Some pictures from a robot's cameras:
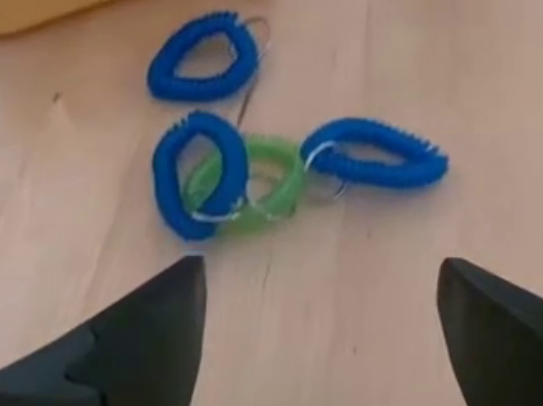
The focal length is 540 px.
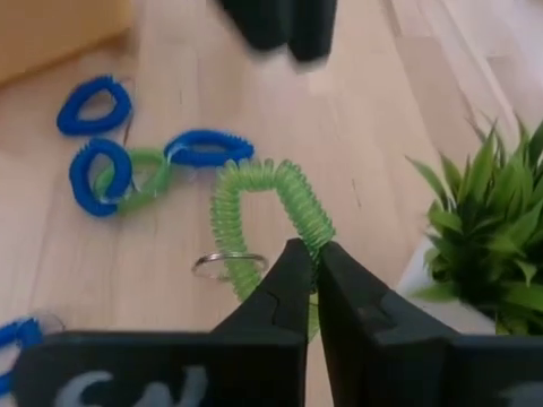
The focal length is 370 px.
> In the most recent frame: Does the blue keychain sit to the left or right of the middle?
left
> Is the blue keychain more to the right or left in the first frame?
left
